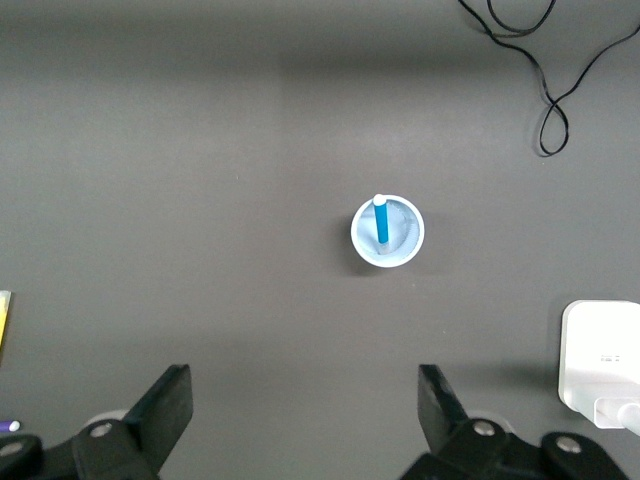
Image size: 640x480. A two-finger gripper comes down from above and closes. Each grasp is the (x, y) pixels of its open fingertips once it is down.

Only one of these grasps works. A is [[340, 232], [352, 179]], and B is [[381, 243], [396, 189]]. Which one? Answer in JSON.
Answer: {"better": "B", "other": "slips"}

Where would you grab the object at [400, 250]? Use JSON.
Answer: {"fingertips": [[349, 251], [416, 257]]}

